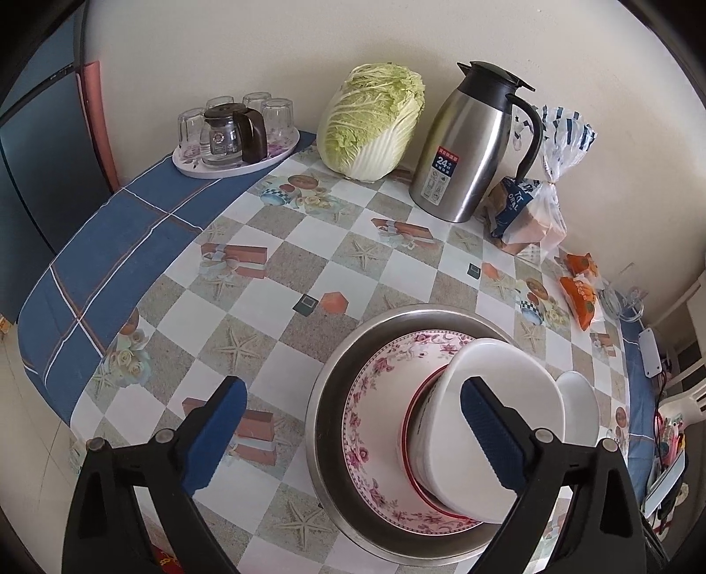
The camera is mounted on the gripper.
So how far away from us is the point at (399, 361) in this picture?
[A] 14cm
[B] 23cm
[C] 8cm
B
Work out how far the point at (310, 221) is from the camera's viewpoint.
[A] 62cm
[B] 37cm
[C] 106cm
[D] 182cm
B
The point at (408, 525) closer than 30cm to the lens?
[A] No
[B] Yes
B
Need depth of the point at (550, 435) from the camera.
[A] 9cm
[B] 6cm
B
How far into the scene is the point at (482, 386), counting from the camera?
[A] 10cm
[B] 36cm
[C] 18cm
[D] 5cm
A
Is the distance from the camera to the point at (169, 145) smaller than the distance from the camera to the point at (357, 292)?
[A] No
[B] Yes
A
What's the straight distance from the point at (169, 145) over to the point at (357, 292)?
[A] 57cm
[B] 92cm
B
